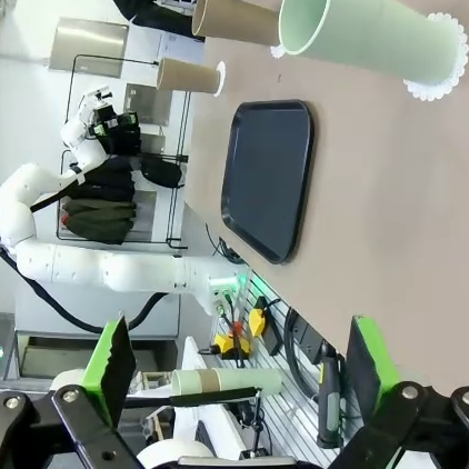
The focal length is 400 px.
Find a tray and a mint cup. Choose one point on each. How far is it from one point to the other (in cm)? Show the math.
Tray: pixel (268, 160), depth ≈ 71.8 cm
Mint cup: pixel (337, 19), depth ≈ 27.4 cm
Difference in the image plane ≈ 5.3 cm
Depth difference = 71.8 − 27.4 = 44.4 cm
Distance = √(difference in the image plane² + depth difference²) = √(5.3² + 44.4²) = 44.7 cm
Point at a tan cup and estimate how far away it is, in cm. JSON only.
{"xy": [221, 16], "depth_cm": 62.7}
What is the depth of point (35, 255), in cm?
100.6
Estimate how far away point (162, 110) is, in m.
4.38
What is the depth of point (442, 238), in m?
0.34
